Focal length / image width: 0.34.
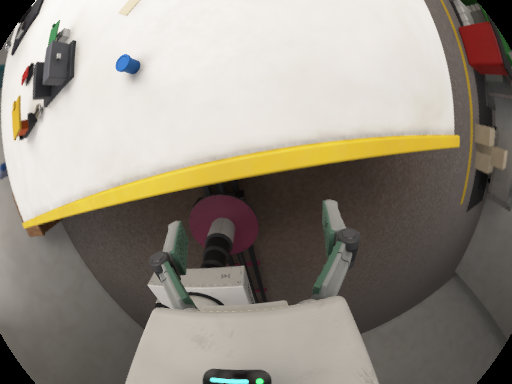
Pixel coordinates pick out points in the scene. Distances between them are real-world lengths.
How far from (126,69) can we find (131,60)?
2.8 centimetres

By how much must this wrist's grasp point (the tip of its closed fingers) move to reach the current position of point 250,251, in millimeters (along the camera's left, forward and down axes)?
(45, 1332, 494)

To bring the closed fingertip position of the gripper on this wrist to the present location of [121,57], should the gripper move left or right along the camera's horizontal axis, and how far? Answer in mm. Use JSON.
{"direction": "left", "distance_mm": 333}

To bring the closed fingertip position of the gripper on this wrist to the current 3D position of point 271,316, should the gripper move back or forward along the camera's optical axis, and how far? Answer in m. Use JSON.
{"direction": "back", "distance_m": 0.108}

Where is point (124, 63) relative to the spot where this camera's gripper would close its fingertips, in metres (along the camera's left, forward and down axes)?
(0.320, 0.108, -0.345)

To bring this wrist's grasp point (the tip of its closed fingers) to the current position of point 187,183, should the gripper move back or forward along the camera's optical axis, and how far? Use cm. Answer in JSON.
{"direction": "forward", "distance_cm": 25.7}

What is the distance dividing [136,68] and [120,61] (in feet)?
0.176

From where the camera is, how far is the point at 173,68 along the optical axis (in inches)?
13.05

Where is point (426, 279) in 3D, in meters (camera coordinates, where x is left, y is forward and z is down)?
(-3.637, 2.144, 1.867)

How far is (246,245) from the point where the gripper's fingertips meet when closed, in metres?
1.095

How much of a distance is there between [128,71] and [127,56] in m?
0.046

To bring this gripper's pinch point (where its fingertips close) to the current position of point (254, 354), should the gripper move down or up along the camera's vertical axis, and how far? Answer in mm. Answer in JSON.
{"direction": "down", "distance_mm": 18}

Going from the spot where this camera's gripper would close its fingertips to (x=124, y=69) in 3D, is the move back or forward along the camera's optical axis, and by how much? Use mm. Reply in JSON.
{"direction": "forward", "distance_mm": 115}

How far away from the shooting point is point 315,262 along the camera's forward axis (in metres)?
1.622

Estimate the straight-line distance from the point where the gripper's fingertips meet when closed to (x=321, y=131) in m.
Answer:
0.348

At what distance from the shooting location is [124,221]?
141.2cm

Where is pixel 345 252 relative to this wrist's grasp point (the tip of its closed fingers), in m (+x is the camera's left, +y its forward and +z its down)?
(-0.058, -0.063, 0.008)

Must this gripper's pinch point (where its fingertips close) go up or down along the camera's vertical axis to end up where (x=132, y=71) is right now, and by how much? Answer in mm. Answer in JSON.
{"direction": "up", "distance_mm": 346}

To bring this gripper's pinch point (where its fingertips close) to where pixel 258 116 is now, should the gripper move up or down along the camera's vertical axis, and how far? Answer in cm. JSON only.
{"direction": "up", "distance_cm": 20.6}

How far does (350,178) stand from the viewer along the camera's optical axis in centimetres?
130.3
